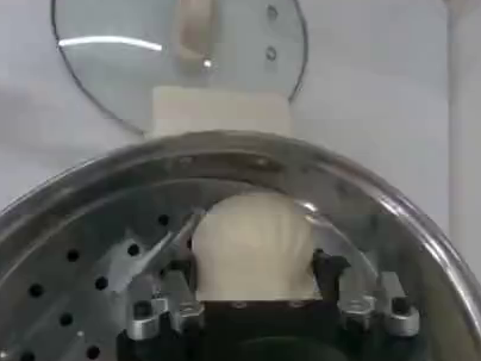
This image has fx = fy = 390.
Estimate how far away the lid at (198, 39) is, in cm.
45.0
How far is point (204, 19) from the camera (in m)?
0.375
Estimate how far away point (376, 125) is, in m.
0.483
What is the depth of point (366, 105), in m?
0.487
